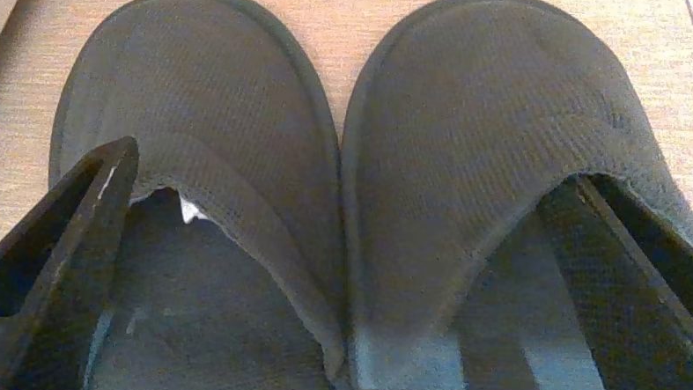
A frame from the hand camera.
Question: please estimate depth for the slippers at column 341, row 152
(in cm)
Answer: about 21 centimeters

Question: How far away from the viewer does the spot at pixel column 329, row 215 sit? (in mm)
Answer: about 187 millimeters

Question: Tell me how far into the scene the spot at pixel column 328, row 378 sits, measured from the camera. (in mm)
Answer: about 159 millimeters

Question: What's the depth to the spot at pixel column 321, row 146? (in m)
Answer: about 0.20 meters

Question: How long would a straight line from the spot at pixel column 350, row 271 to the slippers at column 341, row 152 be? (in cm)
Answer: about 5 centimeters

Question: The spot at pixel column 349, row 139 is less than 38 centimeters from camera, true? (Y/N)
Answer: Y

